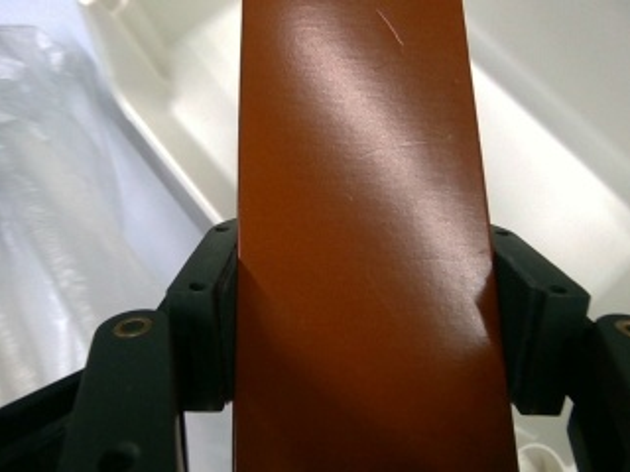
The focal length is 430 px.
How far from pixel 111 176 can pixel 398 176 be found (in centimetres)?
21.2

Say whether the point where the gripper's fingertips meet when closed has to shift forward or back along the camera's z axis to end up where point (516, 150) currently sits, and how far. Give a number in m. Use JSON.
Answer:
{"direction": "forward", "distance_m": 0.130}

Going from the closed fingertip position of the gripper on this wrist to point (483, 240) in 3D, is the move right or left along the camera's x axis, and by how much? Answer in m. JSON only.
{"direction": "right", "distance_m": 0.023}

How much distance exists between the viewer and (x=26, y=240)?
0.240m

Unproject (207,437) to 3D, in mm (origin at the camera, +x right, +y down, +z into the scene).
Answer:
(-54, 101, 215)

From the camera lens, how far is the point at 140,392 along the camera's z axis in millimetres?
56

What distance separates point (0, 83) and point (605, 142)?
1.186ft

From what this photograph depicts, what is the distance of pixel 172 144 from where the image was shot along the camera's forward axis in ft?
0.779

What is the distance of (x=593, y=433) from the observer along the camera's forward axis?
65 millimetres

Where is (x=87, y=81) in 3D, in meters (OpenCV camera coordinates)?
(-0.140, -0.095, 0.264)

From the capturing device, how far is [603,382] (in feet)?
0.203

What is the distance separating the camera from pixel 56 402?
0.220 ft

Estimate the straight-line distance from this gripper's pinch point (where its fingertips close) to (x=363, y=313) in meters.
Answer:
0.031

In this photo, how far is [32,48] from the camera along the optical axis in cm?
27.1

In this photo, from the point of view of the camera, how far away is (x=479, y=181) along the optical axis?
0.088m

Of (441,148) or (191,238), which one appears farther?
(191,238)

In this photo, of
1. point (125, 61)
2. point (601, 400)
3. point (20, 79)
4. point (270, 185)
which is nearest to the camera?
point (601, 400)

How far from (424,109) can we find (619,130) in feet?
0.671

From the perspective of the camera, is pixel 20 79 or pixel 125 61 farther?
pixel 20 79

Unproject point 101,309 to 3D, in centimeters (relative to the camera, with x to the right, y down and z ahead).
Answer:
(-11.5, 4.0, 23.2)

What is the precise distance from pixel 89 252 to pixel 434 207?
0.702ft

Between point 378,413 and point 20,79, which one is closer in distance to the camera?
point 378,413

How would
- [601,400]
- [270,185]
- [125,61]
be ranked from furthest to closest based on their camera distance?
1. [125,61]
2. [270,185]
3. [601,400]

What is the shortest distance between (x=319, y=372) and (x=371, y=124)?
0.169ft

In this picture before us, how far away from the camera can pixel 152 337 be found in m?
0.066

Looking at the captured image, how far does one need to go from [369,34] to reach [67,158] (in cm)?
22.2

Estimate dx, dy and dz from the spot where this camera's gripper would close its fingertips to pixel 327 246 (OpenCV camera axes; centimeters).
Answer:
(-0.8, -0.4, -2.7)
